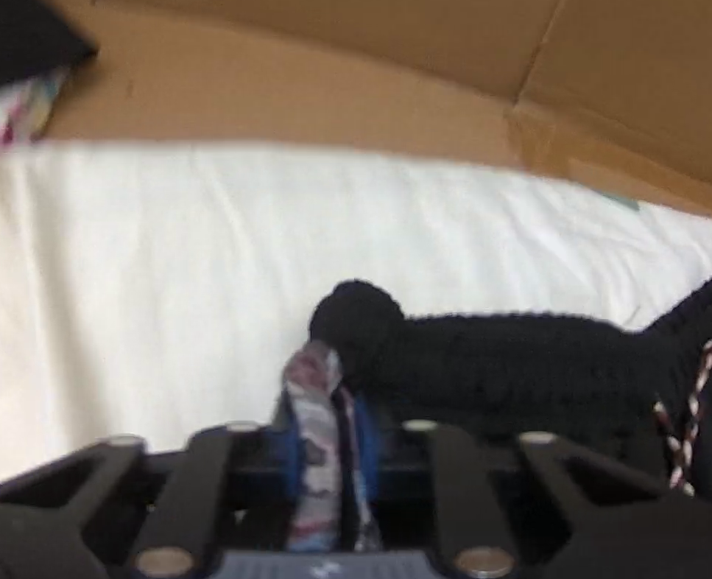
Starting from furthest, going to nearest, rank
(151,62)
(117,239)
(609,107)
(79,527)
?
(609,107), (151,62), (117,239), (79,527)

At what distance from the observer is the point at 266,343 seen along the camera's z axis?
173 mm

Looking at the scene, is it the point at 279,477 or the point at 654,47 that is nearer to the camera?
the point at 279,477

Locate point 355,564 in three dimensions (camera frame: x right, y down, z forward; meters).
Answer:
(0.000, 0.033, 0.060)

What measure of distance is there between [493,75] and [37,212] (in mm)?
289

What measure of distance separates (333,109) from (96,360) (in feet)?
0.648

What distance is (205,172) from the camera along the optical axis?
0.672 ft

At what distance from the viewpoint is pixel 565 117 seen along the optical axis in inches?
13.82

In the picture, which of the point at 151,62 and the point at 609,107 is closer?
the point at 151,62

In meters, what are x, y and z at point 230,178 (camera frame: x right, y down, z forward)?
(-0.049, -0.043, 0.208)

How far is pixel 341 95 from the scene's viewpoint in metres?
0.301

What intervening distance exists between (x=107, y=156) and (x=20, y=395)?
103 mm

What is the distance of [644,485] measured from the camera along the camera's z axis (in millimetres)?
76

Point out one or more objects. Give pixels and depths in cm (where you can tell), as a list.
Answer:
- cream sheet (184, 240): 18.4 cm
- black shorts (515, 351)
- braided drawstring (692, 417)

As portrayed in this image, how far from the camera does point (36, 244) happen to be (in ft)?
0.523

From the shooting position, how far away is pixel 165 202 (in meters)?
0.191

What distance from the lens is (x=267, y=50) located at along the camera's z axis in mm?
310

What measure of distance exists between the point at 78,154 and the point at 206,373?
4.08 inches
